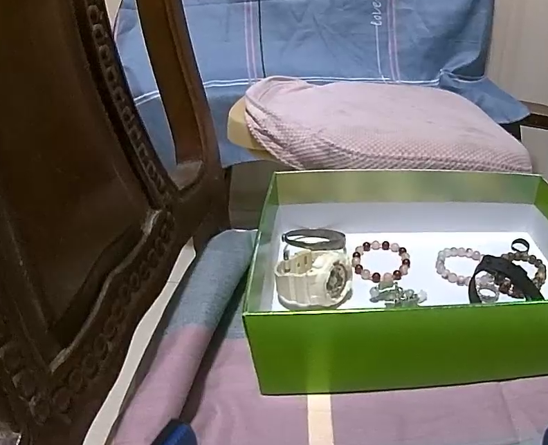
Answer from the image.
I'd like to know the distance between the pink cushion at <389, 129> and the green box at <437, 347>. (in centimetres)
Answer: Best guess: 31.4cm.
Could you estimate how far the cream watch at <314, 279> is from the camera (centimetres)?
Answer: About 31.7cm from the camera.
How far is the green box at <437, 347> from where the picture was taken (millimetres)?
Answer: Its depth is about 233mm.
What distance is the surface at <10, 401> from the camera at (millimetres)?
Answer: I'd say 141mm.
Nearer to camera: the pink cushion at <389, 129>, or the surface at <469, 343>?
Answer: The surface at <469, 343> is closest.
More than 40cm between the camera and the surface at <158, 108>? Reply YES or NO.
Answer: YES
